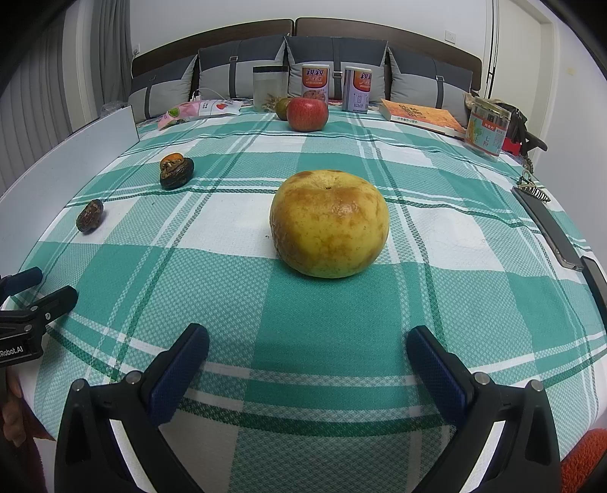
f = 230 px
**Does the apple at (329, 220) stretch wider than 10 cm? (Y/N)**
N.

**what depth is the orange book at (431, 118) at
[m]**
Around 0.424 m.

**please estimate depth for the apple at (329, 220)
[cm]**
Around 10.1 cm.

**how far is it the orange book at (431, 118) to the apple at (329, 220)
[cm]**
Around 53.8 cm.

